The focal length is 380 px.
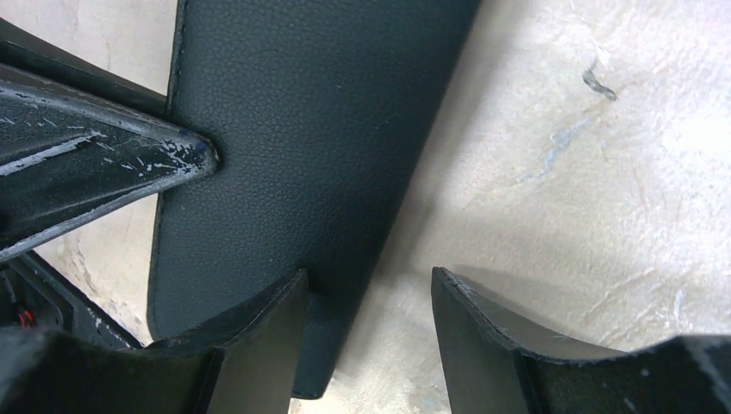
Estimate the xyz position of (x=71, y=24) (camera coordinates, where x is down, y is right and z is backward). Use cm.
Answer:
(-13.3, -21.3, -26.2)

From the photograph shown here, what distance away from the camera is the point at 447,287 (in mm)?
116

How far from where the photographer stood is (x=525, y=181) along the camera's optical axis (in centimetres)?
13.6

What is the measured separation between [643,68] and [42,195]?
0.635ft

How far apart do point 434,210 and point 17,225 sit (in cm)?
14.4

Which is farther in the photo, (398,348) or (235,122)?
(398,348)

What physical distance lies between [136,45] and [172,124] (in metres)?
0.154

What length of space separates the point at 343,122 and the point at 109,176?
7.9 cm

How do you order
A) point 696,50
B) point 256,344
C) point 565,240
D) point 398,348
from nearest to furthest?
1. point 256,344
2. point 696,50
3. point 565,240
4. point 398,348

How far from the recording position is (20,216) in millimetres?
118

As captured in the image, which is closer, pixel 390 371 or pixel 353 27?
pixel 353 27

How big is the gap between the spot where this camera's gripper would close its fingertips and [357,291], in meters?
0.009

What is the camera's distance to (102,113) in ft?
0.363

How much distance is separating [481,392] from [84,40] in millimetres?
327

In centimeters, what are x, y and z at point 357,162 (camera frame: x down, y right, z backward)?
(-1.7, -0.5, -13.0)

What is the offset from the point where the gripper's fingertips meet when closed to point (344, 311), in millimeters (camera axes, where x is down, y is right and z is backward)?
(15, -10, -8)

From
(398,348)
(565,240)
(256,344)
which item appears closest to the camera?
(256,344)

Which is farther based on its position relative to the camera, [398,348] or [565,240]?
[398,348]

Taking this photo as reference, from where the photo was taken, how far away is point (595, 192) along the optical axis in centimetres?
12.6

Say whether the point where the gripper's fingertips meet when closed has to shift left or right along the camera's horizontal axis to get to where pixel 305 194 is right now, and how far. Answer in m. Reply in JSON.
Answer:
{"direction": "left", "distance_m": 0.022}

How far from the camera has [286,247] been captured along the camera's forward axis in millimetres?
142

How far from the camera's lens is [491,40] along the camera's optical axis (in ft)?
0.435

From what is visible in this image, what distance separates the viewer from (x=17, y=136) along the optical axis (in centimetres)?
10.8

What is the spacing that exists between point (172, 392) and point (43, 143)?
104 mm

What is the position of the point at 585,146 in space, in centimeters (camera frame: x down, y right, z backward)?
(-2.2, 7.2, -12.5)

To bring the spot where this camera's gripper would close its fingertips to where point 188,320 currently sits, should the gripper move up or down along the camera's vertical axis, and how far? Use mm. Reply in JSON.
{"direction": "down", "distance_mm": 19}

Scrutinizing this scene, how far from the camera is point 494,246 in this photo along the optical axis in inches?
5.74
